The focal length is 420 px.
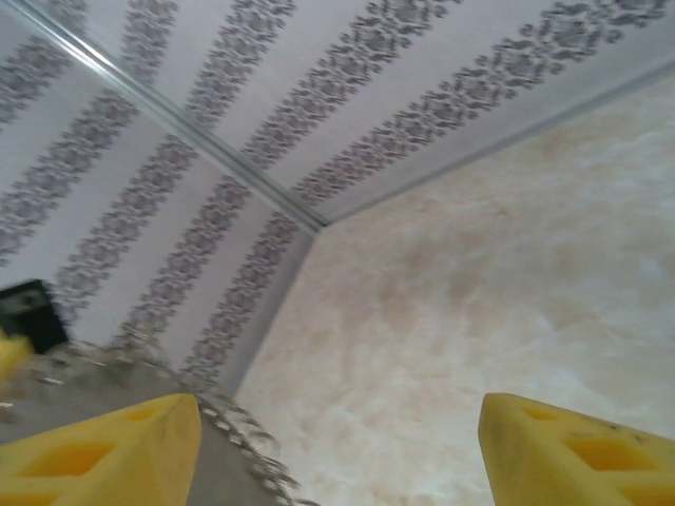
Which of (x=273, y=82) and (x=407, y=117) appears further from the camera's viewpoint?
(x=273, y=82)

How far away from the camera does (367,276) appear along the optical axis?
0.633 m

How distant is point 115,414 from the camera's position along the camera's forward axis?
80 millimetres

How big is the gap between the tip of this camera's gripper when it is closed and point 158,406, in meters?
0.039

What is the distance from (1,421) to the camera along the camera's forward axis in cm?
14.5

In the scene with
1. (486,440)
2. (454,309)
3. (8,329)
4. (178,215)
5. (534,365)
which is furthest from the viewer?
(178,215)

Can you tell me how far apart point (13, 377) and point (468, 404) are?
317 millimetres

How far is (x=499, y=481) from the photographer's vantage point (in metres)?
0.084

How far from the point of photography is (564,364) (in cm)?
30.6

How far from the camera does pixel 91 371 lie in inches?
6.23

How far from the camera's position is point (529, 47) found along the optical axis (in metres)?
0.458

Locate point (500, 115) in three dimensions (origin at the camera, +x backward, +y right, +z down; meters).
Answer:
(-0.544, 0.214, -0.187)

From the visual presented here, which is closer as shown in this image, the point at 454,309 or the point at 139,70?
the point at 454,309

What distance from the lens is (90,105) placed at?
771 mm

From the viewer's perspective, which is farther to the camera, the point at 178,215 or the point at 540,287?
the point at 178,215

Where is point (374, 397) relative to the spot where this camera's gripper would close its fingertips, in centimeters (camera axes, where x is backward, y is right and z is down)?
(-36.3, 4.0, 12.0)

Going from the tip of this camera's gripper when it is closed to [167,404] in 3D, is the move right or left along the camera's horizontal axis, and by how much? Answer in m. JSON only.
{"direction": "left", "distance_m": 0.035}

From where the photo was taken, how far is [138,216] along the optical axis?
0.788 m

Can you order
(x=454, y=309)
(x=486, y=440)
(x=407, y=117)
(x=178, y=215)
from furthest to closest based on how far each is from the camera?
(x=178, y=215) > (x=407, y=117) > (x=454, y=309) > (x=486, y=440)

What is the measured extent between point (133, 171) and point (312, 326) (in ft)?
1.522

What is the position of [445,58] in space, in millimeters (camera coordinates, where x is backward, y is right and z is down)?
(-511, 134, -247)

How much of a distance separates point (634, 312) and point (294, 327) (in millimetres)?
544

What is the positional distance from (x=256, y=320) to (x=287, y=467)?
1.312 feet

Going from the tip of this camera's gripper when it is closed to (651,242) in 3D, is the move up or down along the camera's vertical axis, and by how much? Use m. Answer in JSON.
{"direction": "up", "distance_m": 0.046}

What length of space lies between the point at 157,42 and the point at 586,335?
759mm

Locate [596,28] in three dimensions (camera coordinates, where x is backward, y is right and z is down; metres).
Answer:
(-0.415, 0.262, -0.231)

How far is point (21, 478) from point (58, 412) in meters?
0.111
